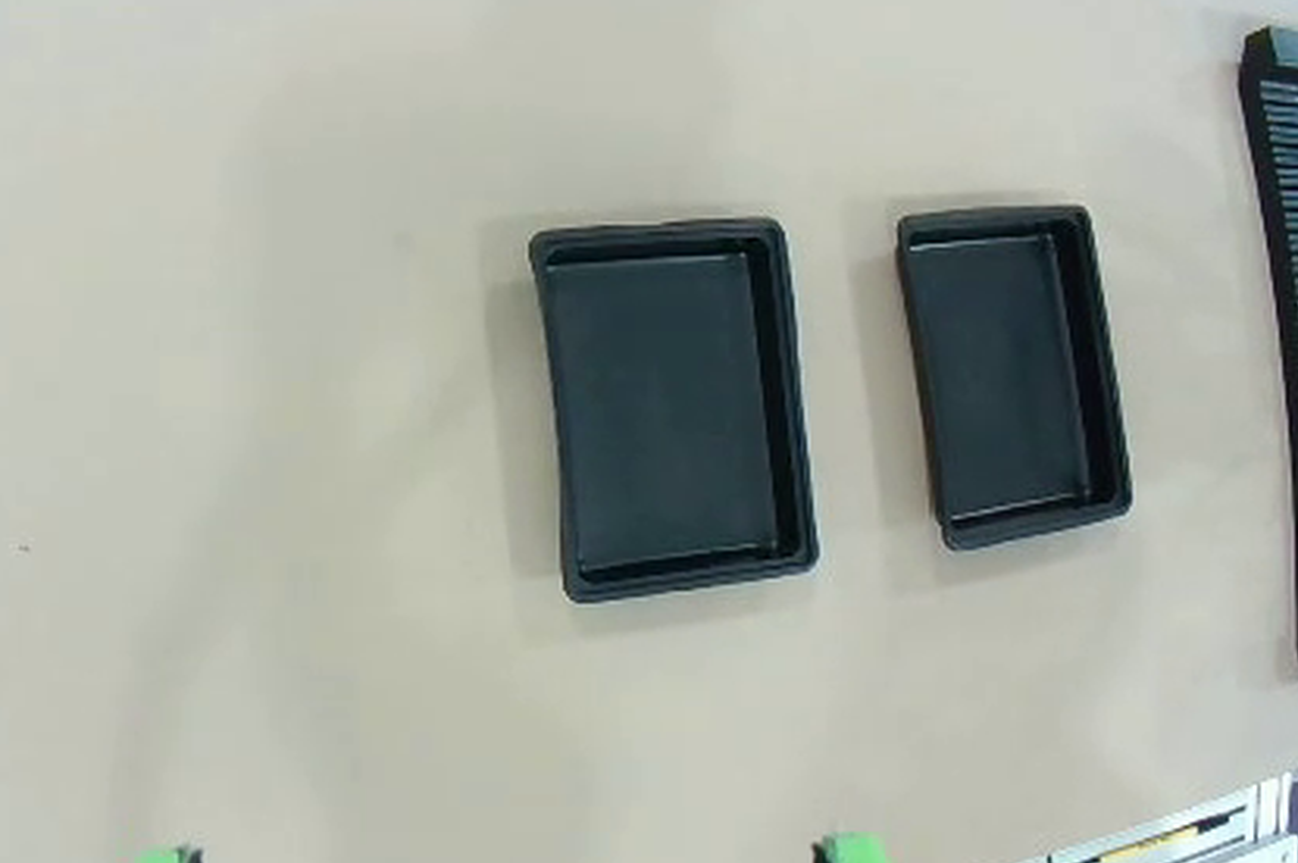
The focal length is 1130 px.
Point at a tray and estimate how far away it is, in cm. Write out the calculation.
Pixel: (667, 317)
Edges: (657, 225), (691, 586)
Apparent size = √((691 - 657)² + (586 - 225)²) = 363 px
Real size ≈ 18.9 cm
Distance = focal length · real size / apparent size = 1130 · 18.9 / 363 = 58.8 cm
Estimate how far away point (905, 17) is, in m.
0.611
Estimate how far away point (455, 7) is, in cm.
57.4
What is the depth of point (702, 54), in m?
0.595
